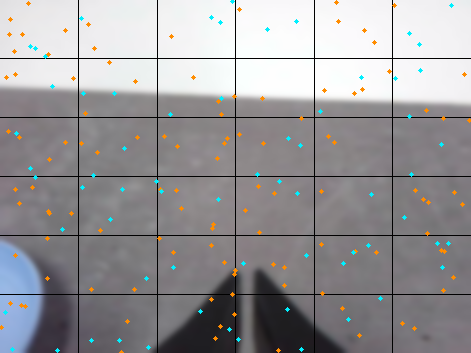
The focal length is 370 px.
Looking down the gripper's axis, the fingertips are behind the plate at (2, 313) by 4.2 inches.
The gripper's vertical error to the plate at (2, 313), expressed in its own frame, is 3.9 inches down.
